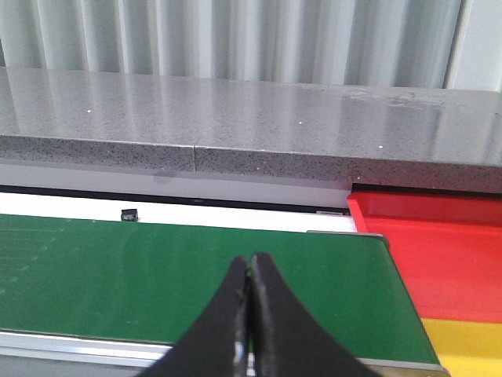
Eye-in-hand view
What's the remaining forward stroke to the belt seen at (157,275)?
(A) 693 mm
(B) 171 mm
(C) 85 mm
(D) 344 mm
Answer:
(B)
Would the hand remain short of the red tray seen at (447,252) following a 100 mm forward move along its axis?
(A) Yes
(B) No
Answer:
(A)
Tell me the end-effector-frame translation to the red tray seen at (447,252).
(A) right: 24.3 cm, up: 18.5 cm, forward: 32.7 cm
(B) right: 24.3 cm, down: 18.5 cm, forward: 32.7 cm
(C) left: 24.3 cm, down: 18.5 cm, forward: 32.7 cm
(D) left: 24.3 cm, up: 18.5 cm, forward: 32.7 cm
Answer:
(B)
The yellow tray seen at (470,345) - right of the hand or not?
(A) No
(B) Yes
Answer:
(B)
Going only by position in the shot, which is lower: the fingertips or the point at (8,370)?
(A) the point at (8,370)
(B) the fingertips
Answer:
(A)
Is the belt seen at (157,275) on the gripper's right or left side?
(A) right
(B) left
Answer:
(B)
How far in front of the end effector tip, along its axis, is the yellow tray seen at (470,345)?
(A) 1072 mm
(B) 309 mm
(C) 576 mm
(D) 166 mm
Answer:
(D)
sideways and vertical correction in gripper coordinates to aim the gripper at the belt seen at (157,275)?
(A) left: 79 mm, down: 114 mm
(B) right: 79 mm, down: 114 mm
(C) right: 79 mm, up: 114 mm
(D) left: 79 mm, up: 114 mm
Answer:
(A)
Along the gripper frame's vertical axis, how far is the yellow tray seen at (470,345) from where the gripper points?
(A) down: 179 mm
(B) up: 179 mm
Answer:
(A)
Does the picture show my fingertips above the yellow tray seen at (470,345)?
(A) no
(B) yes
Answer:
(B)
